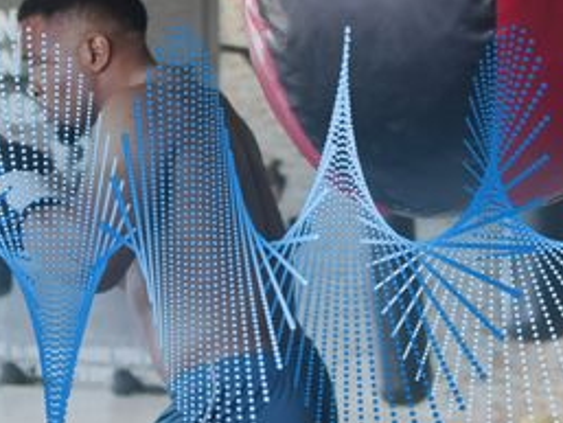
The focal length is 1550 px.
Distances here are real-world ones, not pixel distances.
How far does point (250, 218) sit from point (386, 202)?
0.59 meters

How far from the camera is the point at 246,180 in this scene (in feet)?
6.86

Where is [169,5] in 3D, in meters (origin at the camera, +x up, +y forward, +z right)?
(1.27, 9.57, -0.69)

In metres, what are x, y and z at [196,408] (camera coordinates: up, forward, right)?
(-0.26, 2.03, -0.11)

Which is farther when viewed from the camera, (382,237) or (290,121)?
(382,237)

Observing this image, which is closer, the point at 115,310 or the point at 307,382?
the point at 307,382

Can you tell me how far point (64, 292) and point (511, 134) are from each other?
0.71 metres

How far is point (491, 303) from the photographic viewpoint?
4.64 m

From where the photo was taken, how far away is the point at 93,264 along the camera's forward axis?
1809mm

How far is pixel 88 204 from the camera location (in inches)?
70.7

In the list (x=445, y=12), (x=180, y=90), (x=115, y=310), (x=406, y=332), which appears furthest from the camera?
(x=115, y=310)

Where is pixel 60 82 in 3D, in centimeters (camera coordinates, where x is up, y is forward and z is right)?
(17, 200, -29)

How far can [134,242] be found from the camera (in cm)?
185

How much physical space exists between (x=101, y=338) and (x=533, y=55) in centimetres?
875

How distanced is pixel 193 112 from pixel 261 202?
20cm

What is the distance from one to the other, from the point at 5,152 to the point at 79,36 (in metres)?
0.20

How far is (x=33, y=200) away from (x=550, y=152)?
695 mm

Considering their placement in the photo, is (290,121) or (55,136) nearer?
(290,121)

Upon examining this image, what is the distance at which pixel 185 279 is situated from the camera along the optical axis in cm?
193

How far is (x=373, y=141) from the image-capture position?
4.37 feet

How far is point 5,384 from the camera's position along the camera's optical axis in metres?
10.1

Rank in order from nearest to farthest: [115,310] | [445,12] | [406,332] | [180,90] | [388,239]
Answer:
1. [445,12]
2. [388,239]
3. [180,90]
4. [406,332]
5. [115,310]

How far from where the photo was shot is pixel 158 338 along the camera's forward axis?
2.05 meters
